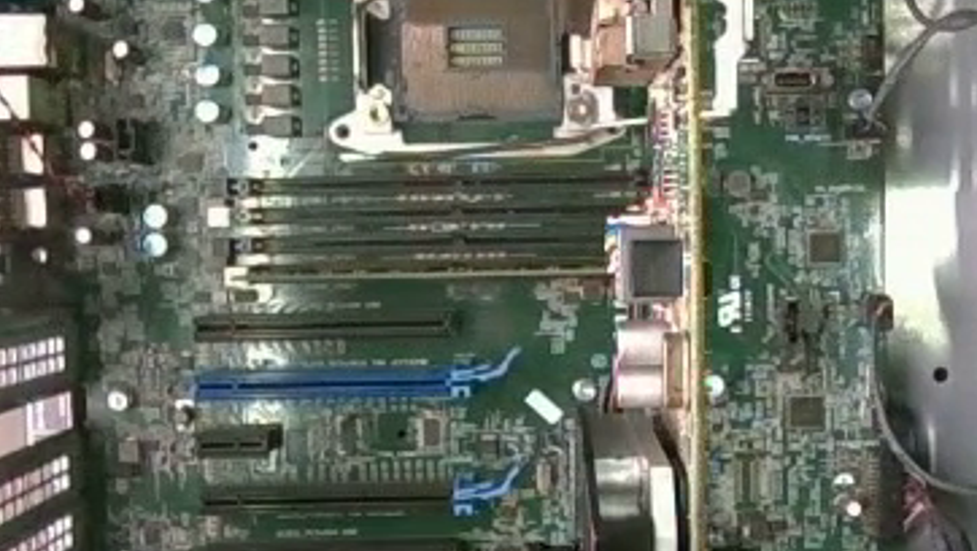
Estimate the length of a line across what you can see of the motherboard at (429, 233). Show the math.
Actual size ≈ 28.3 cm
Opposite edges: (74, 247), (878, 217)
Size in pixels = √((878 − 74)² + (247 − 217)²) = 805 px
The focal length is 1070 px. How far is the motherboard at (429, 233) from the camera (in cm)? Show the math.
Depth = focal length × actual size / size in pixels = 1070 × 28.3 / 805 = 37.6 cm
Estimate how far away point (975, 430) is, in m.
0.393
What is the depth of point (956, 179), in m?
0.393
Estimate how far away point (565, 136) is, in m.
0.370
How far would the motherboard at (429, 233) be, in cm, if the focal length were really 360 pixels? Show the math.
Depth = focal length × actual size / size in pixels = 360 × 28.3 / 805 = 12.7 cm
